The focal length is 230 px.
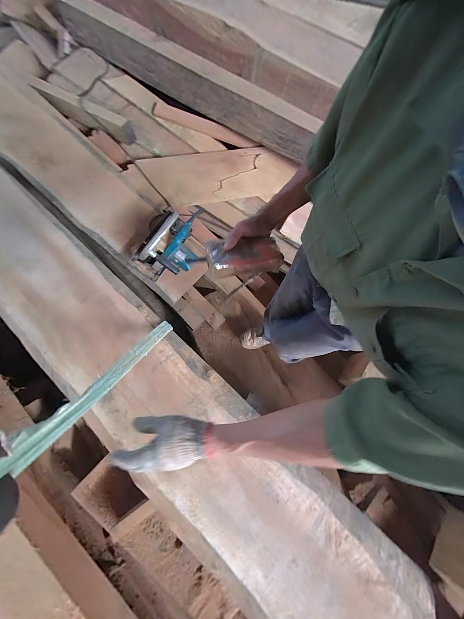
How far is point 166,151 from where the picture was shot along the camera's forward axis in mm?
1510

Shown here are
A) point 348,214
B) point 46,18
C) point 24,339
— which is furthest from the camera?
point 46,18

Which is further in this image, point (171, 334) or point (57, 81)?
point (57, 81)

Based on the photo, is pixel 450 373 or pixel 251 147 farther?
pixel 251 147

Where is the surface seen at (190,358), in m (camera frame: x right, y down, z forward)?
(-0.173, 0.208, 0.953)

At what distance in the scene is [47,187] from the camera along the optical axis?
1.26 metres

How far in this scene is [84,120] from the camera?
4.844 ft

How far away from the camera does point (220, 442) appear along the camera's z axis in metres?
0.35

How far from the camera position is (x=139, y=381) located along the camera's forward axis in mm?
903

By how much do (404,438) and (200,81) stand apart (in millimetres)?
1837

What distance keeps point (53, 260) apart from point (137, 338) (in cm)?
58.8

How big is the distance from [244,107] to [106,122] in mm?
839

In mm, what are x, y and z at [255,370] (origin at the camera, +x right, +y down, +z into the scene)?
(131, 338, 1257)

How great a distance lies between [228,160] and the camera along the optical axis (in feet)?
5.06

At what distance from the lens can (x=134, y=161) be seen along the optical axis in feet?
4.72

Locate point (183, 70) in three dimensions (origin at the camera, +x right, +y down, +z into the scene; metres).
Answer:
(-0.290, -1.442, 1.369)

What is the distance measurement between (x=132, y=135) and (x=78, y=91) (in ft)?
1.58

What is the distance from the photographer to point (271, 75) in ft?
4.04

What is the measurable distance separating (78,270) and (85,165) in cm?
72.8

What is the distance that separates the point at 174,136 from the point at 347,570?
2.27 m

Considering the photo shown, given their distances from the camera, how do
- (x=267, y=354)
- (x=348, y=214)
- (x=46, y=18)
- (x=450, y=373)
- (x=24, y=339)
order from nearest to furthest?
(x=450, y=373), (x=348, y=214), (x=24, y=339), (x=267, y=354), (x=46, y=18)

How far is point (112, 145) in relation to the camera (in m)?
1.42

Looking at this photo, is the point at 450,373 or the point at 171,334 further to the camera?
the point at 171,334
